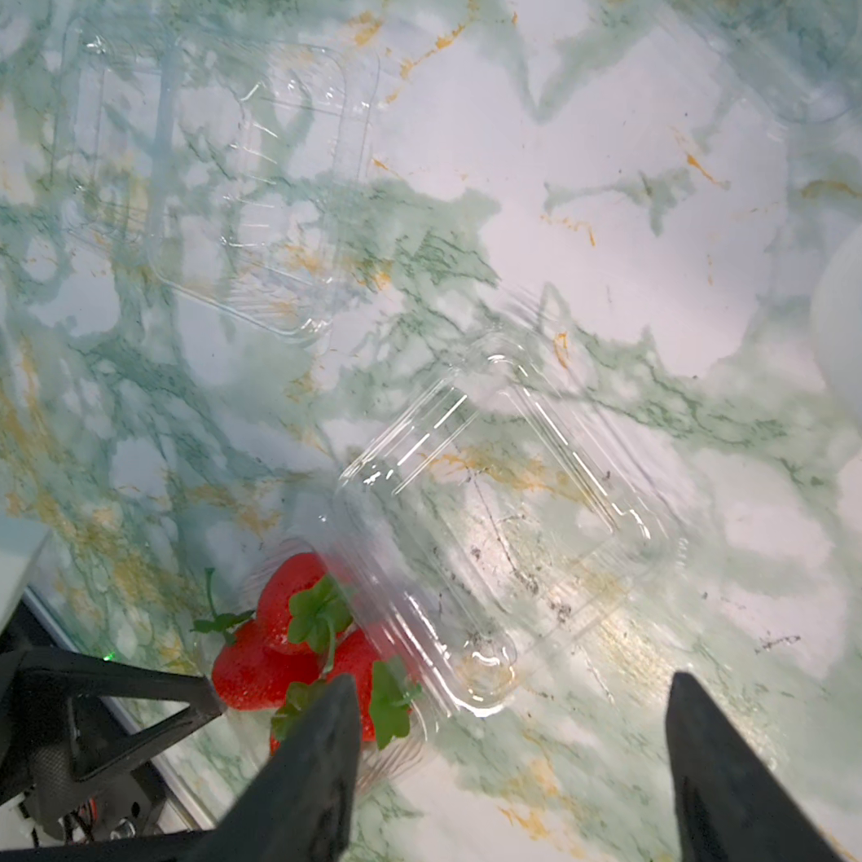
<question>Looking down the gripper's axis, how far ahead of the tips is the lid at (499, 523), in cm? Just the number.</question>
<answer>10.6</answer>
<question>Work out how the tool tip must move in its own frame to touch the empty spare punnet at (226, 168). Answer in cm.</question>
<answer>left: 12.7, up: 6.3 and forward: 20.6</answer>
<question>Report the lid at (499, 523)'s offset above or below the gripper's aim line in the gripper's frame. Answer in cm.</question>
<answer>down: 4.9</answer>
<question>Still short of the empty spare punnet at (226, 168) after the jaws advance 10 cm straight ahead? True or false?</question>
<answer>True</answer>
